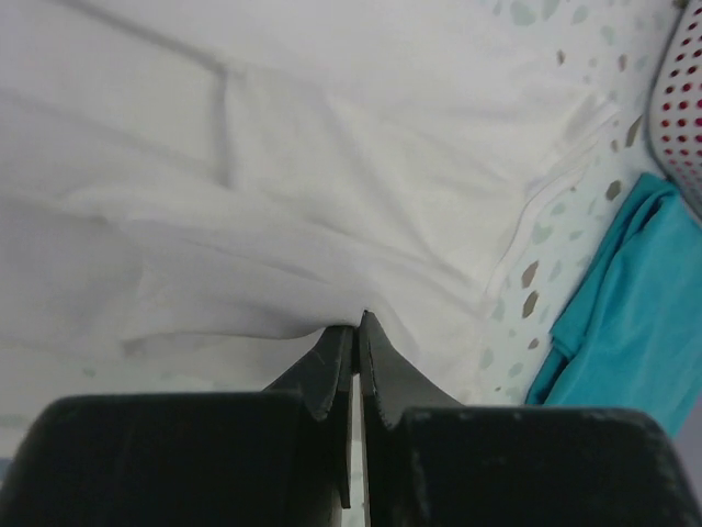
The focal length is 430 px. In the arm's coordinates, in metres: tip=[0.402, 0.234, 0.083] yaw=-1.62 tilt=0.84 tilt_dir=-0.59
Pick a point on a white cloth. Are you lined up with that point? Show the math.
White cloth: at (274, 169)
Spot straight below the gripper: (294, 289)
Error right in the image ≈ -0.007 m
Error up in the image ≈ 0.054 m
Image right, in the arm's axes = (cos(yaw), sin(yaw)) = (cos(-1.62), sin(-1.62)) = (-0.049, -0.999)
Image up, in the arm's axes = (-sin(yaw), cos(yaw)) = (0.999, -0.049)
Move = error right × image right + error up × image up = -0.007 × (-0.049, -0.999) + 0.054 × (0.999, -0.049) = (0.054, 0.004) m
Target = tip + move = (0.402, 0.234) + (0.054, 0.004) = (0.456, 0.238) m
Length of the move = √(0.054² + 0.004²) = 0.054 m
Lined up (within 0.02 m)? 0.054 ≥ 0.02, so no
